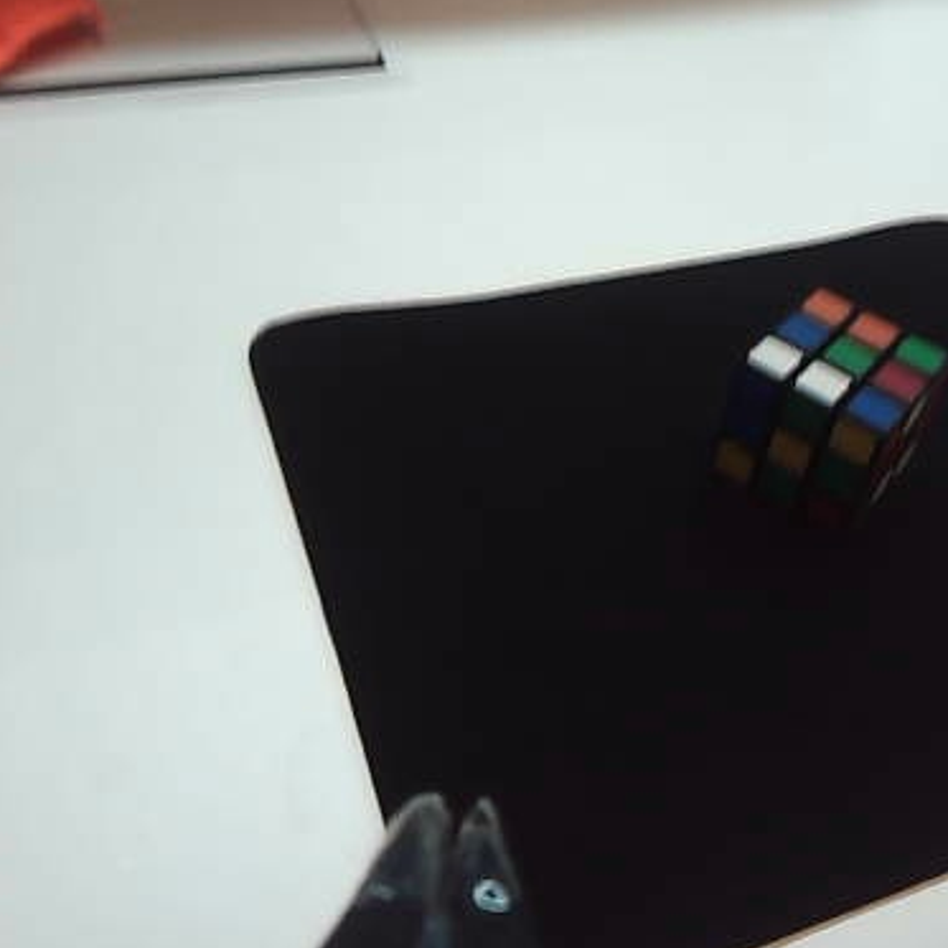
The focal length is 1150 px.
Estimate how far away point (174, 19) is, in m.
0.67
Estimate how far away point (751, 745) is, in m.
0.36
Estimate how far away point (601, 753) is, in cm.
35.0
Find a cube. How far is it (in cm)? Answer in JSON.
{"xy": [834, 397], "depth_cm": 39.4}
